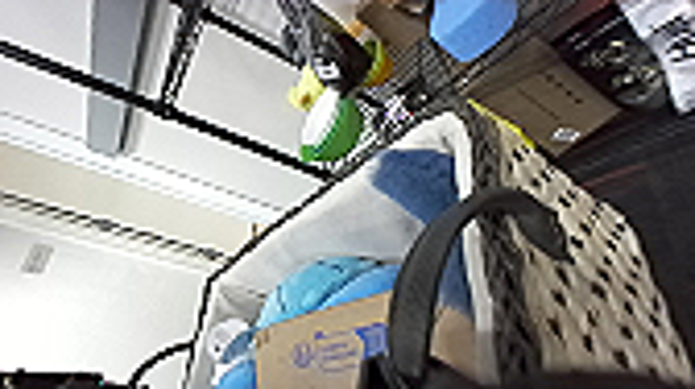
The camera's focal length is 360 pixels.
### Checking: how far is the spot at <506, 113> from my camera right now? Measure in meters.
It's roughly 0.718 meters from the lens.

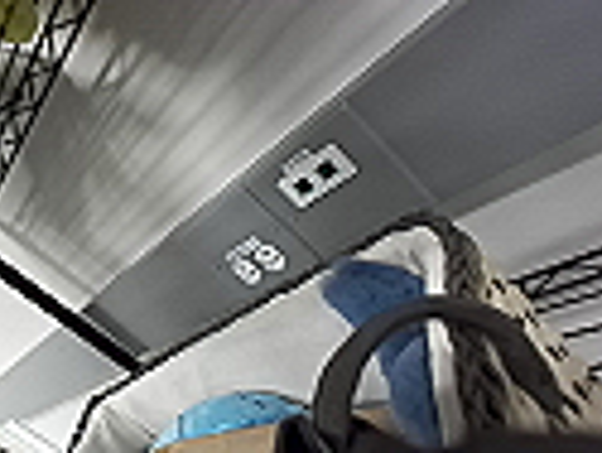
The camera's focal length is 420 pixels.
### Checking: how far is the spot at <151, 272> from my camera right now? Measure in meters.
It's roughly 0.531 meters from the lens.

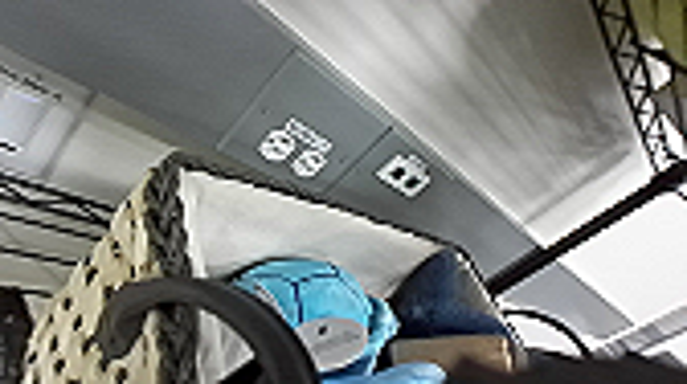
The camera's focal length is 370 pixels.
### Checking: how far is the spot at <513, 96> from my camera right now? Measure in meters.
It's roughly 0.442 meters from the lens.

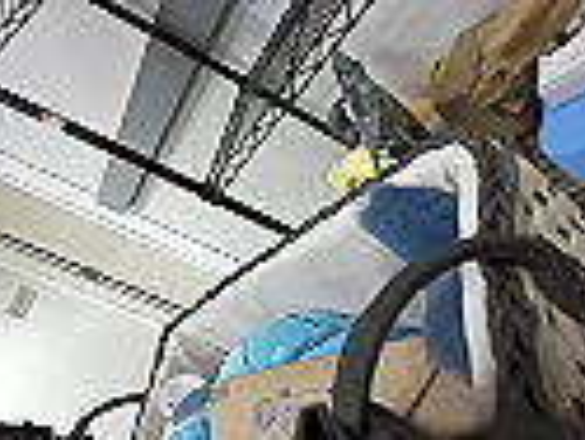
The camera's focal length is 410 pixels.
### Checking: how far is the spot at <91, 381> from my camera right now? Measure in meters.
It's roughly 2.415 meters from the lens.

